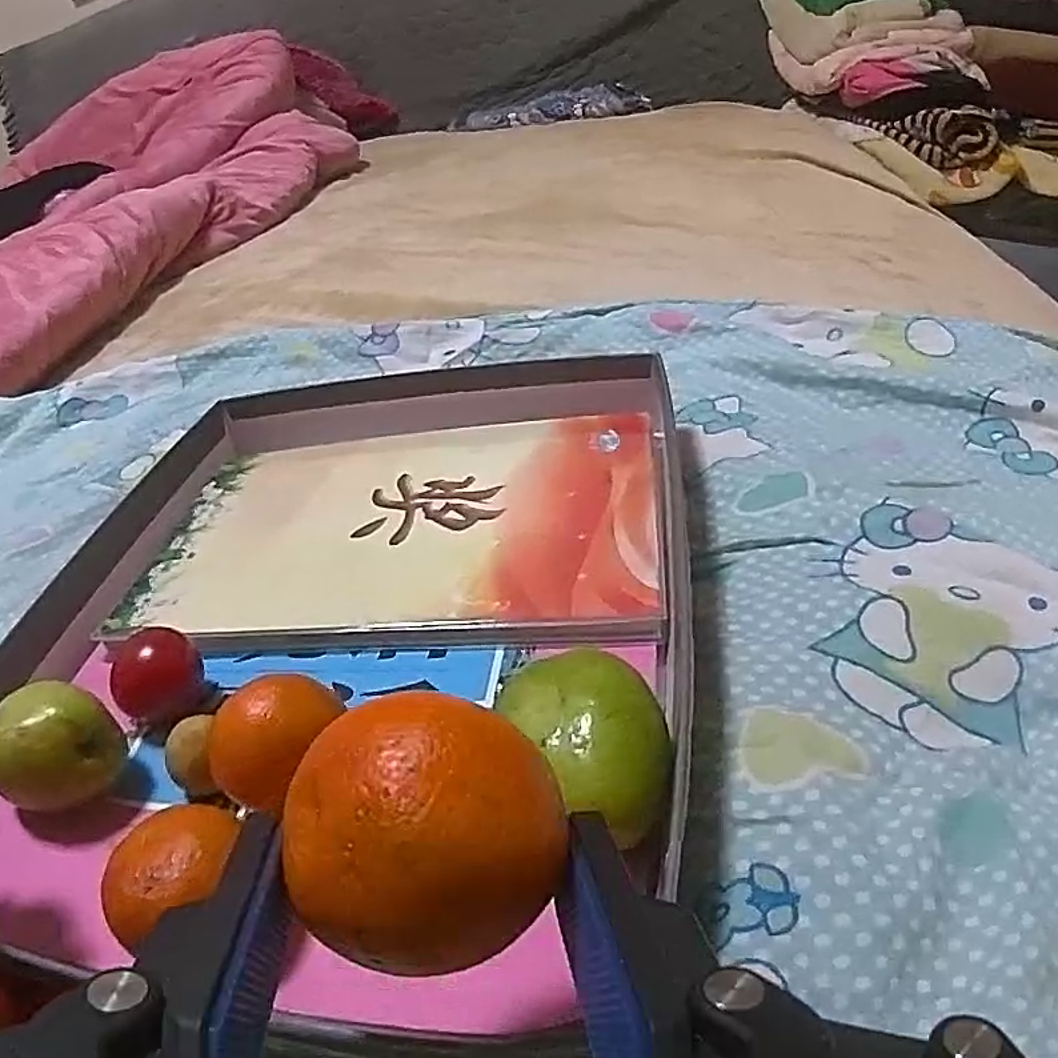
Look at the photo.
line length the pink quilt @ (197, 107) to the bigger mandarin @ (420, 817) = 1.766 m.
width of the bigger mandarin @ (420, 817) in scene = 0.038 m.
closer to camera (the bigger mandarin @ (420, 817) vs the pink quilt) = The bigger mandarin.
